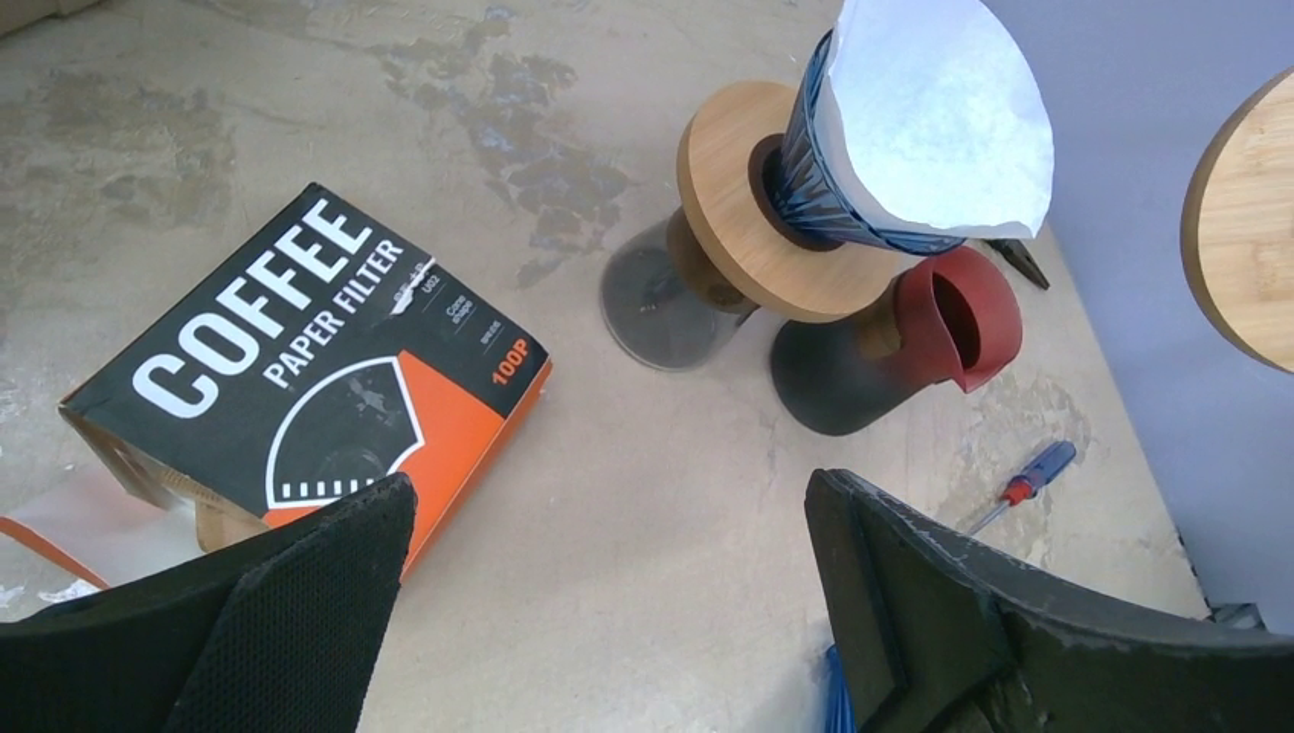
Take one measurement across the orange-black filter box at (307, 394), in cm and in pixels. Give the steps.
Actual span ≈ 14.4 cm
Edges: (199, 532), (423, 250)
Apparent span = √((423 − 199)² + (532 − 250)²) = 360 px
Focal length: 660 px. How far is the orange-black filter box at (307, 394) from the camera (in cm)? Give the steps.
Distance from the camera = focal length × actual span ÷ apparent span = 660 × 14.4 ÷ 360 = 26.4 cm
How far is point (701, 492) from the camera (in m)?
0.393
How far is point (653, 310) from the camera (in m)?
0.374
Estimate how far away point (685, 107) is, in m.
0.484
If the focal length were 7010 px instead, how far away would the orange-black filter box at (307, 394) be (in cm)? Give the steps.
Distance from the camera = focal length × actual span ÷ apparent span = 7010 × 14.4 ÷ 360 = 280.4 cm
